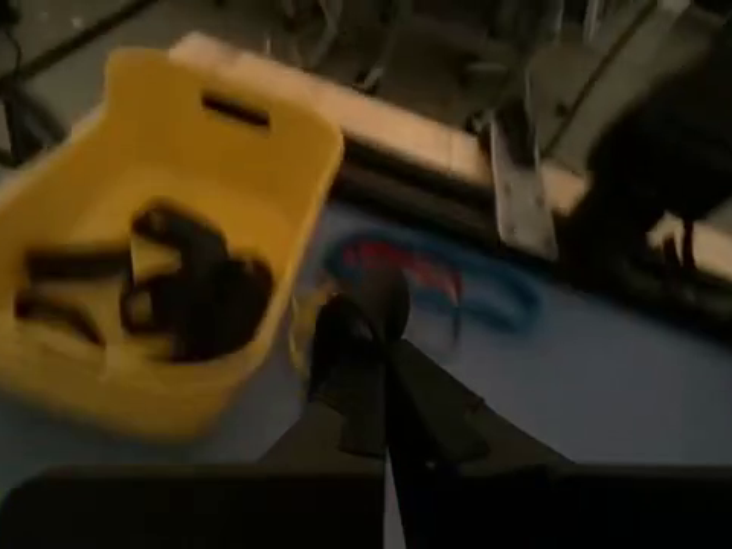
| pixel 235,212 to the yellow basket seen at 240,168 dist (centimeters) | 3.0 |
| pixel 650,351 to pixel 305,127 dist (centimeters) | 29.4 |
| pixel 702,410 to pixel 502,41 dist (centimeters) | 253.2 |
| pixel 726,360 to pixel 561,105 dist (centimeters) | 278.7 |
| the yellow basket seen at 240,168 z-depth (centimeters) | 32.5 |
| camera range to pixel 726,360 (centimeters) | 39.1 |
